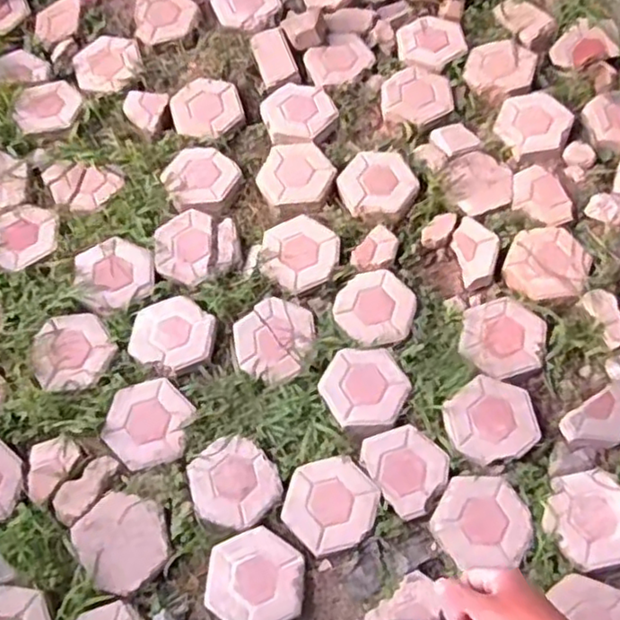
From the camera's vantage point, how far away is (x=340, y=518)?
55.67 inches

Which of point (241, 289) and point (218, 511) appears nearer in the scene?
point (218, 511)

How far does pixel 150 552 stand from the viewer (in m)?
1.40

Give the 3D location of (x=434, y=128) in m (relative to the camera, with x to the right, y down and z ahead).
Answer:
(0.348, -0.506, 1.864)

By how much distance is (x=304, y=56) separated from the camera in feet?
6.32

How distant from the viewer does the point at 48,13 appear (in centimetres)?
199.0

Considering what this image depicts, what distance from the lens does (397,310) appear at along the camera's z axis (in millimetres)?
1627

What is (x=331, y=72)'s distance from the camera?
1.93 m

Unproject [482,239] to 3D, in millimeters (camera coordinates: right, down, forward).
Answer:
(443, -182, 1708)

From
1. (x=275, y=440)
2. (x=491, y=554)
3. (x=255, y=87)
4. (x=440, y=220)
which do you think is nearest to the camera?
(x=491, y=554)

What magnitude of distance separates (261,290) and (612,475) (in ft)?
2.99

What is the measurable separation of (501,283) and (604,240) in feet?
0.93

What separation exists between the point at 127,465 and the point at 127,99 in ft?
3.36

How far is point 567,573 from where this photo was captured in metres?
1.36

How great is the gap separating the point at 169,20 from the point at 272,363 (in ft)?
3.48

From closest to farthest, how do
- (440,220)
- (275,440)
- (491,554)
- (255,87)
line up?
(491,554) → (275,440) → (440,220) → (255,87)

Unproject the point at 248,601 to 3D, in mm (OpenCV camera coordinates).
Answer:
(-128, 601, 1345)

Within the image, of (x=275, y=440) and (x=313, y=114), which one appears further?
(x=313, y=114)

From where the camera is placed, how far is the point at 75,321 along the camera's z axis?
1.60m

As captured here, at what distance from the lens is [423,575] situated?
1374 millimetres

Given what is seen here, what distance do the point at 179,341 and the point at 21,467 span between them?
44.9cm

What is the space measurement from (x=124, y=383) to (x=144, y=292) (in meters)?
0.24
